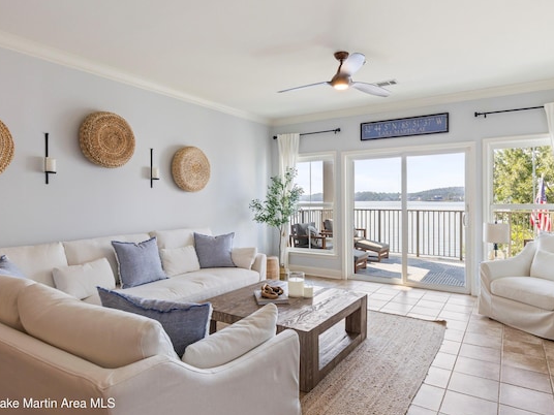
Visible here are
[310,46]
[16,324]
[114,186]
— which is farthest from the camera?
[114,186]

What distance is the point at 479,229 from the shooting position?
439 cm

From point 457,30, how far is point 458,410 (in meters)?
2.77

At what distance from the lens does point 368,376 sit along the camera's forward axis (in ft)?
8.11

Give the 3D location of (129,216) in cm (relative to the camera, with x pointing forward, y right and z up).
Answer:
(393, -165, -10)

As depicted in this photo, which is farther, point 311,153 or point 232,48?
point 311,153

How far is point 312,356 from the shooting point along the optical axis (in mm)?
2272

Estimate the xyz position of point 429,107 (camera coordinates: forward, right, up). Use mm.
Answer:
(4693, 2075, 1359)

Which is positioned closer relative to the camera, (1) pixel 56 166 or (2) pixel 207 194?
(1) pixel 56 166

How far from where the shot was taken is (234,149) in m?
5.31

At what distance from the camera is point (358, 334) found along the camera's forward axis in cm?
301

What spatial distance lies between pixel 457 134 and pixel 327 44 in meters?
2.44

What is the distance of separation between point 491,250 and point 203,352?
4248 mm

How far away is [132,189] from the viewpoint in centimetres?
397

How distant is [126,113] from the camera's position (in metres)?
3.88

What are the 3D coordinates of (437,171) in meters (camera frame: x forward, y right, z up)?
(4.75, 2.21, 0.49)

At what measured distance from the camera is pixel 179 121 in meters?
4.49

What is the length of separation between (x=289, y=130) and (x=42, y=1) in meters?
3.93

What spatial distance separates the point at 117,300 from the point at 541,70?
4.50 m

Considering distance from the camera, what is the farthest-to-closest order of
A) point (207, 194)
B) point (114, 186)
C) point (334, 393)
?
1. point (207, 194)
2. point (114, 186)
3. point (334, 393)

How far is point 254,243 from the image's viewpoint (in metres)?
5.72

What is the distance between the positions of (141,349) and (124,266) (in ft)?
7.96
